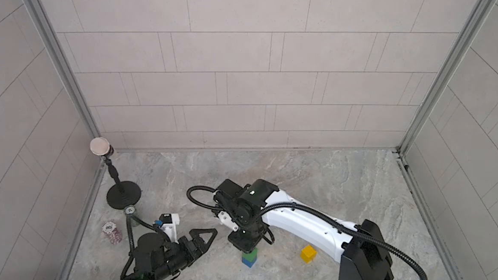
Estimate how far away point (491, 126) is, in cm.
83.8
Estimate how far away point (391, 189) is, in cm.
109.5
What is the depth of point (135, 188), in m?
1.094
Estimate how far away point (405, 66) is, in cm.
98.6
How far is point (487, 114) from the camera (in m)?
0.851
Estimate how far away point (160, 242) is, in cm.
68.9
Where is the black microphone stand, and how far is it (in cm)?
(125, 195), 106.0 cm
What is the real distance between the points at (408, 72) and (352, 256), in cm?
76.0
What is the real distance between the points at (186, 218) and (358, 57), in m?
0.733
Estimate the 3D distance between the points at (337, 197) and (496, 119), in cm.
47.5
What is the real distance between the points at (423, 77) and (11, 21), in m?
1.170
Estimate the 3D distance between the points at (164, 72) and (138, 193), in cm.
40.8
